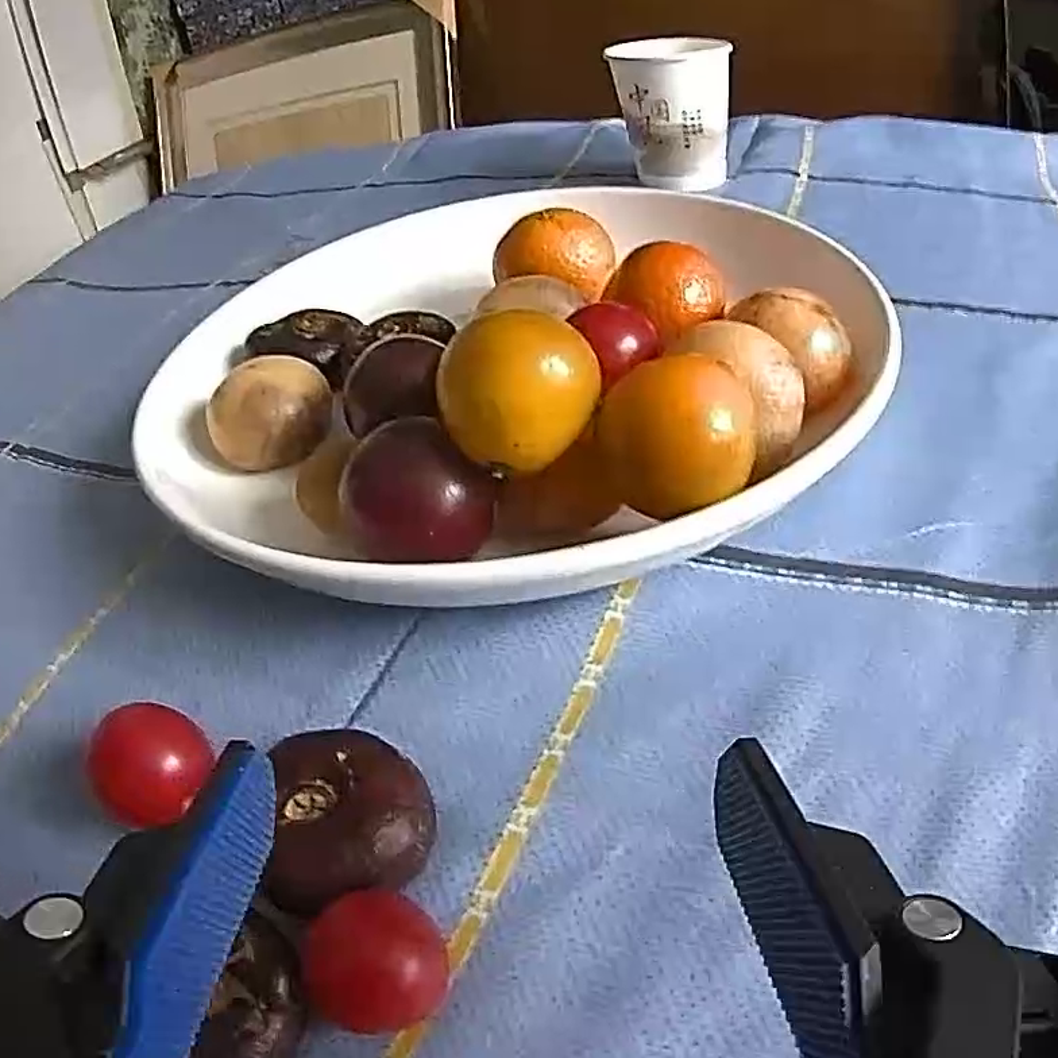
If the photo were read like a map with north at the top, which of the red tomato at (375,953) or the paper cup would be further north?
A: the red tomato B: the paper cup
B
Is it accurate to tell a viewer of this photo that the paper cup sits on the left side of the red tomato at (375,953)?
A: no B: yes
A
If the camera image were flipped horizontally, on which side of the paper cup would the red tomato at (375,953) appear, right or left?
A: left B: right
B
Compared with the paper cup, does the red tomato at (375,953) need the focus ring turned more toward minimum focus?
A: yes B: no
A
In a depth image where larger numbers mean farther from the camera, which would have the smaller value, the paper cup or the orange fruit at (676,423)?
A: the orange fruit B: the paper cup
A
